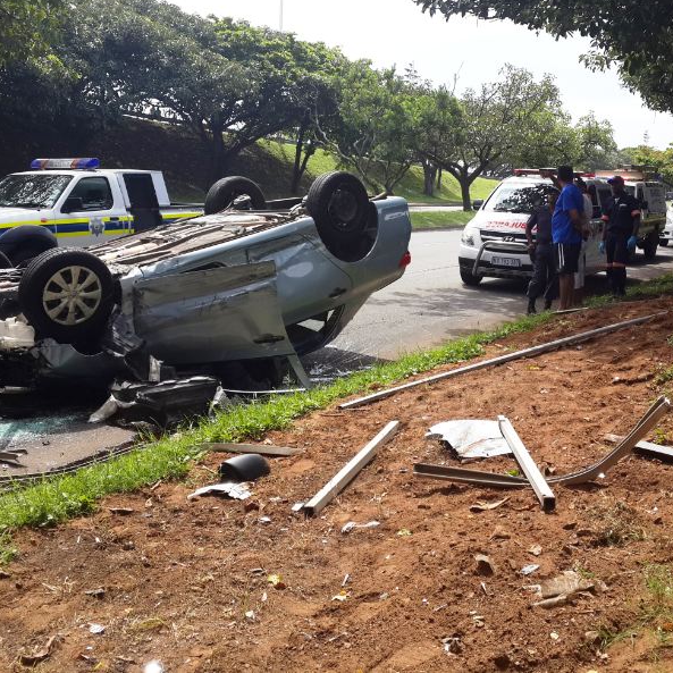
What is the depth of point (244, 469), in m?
4.492
